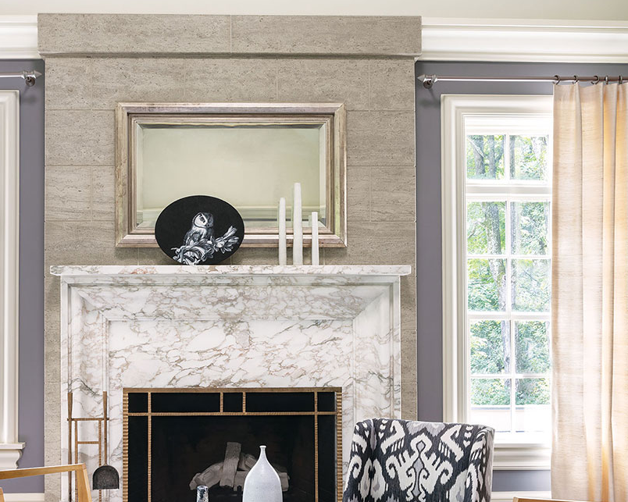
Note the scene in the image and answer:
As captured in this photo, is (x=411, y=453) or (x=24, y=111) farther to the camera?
(x=24, y=111)

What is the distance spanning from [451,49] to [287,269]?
5.22ft

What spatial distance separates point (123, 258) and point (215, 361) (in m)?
0.75

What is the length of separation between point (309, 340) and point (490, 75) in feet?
5.99

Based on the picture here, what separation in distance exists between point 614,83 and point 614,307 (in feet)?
4.14

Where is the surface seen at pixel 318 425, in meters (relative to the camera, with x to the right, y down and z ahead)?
(0.02, 0.94, 3.65)

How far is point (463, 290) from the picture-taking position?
3986 millimetres

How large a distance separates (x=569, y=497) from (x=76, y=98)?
3413mm

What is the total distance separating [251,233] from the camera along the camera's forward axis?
372cm

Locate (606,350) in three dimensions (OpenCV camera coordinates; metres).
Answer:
(1.56, 0.54, 3.81)

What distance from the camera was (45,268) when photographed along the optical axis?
357 centimetres

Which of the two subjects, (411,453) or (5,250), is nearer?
(411,453)

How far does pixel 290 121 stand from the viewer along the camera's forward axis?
12.5ft

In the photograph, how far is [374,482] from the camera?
2986 mm

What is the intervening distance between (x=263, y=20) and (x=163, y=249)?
135 cm

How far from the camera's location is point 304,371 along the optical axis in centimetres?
365

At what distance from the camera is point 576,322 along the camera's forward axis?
3.84 m

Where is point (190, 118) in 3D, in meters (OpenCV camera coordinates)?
(-0.68, -0.72, 3.74)

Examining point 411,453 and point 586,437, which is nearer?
point 411,453

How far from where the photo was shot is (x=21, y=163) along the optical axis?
3.72 metres

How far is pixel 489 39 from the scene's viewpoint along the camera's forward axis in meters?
4.01
